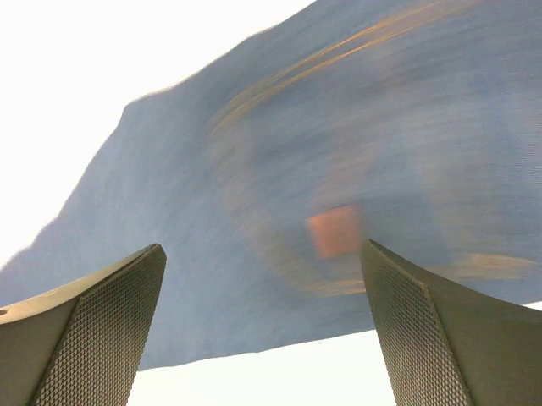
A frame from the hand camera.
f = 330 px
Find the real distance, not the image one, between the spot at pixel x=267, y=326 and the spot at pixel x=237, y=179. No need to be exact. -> about 0.13 metres
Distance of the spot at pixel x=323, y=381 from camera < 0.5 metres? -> yes
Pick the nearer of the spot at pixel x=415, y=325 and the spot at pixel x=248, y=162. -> the spot at pixel x=415, y=325
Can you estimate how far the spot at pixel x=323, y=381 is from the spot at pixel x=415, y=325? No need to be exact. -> about 0.21 metres
